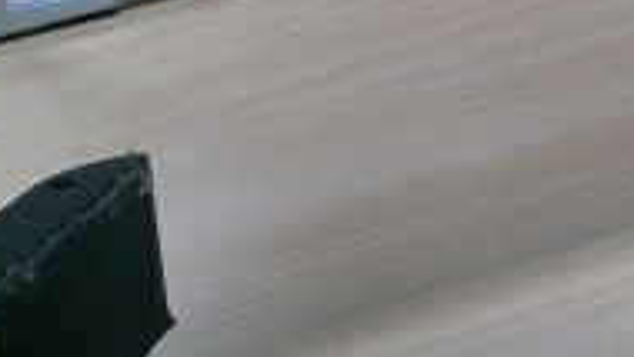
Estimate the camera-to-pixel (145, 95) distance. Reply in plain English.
Depth: 7.5 inches.
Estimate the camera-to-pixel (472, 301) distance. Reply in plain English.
Depth: 6.1 inches.
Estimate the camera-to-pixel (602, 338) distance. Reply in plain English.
Depth: 5.8 inches.
